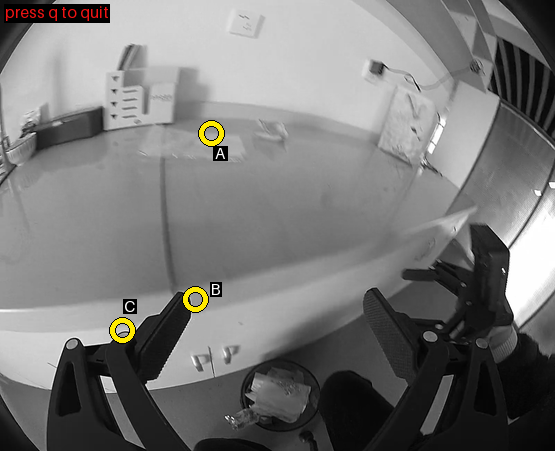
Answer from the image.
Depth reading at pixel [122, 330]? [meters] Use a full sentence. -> Pixel [122, 330] appears at a camera distance of 0.162 m.
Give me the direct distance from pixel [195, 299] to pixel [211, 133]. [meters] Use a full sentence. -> The distance of pixel [195, 299] from pixel [211, 133] is about 0.422 m.
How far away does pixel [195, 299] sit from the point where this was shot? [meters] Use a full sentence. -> Measured from the camera, pixel [195, 299] is 0.176 m away.
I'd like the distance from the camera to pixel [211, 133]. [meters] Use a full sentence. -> The depth of pixel [211, 133] is 0.464 m.
